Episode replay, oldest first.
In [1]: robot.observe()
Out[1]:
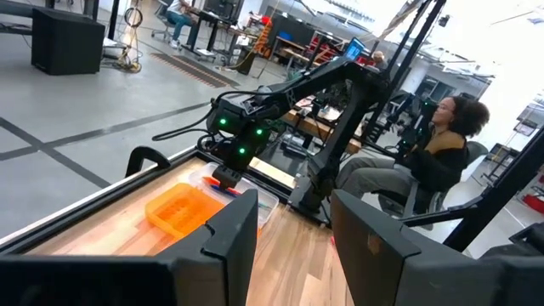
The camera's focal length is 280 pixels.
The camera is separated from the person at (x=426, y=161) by 1.6 m.
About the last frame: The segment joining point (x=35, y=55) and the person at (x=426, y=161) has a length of 3.9 m.
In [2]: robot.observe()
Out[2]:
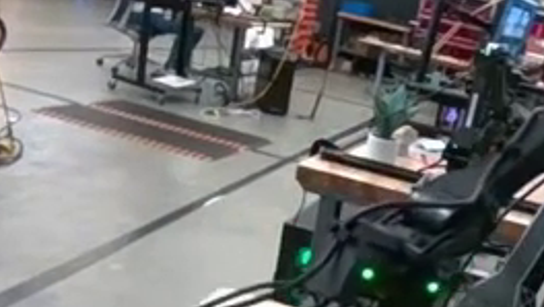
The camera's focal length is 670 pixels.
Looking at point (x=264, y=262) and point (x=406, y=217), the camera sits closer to point (x=406, y=217).
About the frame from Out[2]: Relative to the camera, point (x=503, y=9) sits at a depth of 3.3 m.
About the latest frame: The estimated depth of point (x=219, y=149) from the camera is 5.4 m.
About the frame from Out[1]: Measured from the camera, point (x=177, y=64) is 5.2 m away.
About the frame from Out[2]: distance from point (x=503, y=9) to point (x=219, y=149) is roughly 2.7 m
